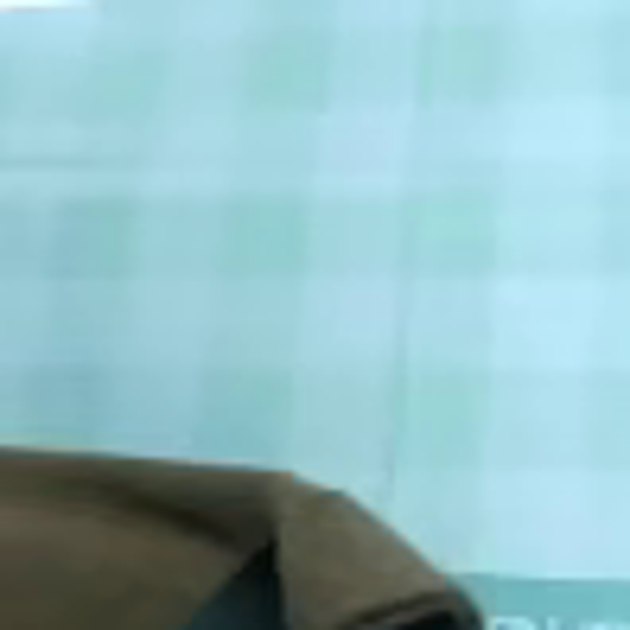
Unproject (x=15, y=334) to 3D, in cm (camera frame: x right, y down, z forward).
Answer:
(-12.9, 0.8, 62.6)

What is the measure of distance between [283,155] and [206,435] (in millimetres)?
125

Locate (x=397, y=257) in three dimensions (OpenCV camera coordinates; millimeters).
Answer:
(33, -23, 585)

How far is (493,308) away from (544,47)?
4.57 inches

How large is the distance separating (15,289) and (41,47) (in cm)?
12.1

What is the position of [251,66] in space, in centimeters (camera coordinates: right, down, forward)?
(-2.8, -10.9, 63.9)

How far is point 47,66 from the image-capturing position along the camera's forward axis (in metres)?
0.67

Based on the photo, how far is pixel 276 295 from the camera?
0.59 metres

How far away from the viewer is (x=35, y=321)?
0.63 meters

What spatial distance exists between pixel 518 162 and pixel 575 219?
3.5 cm

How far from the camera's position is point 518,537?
1.740 ft

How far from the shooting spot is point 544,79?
594mm

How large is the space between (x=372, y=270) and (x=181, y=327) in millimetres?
83

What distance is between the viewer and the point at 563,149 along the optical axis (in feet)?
1.90

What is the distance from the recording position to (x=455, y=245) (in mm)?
578

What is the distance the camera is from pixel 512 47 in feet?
1.98

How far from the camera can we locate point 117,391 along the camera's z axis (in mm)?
602

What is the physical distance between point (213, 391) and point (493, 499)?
124 mm
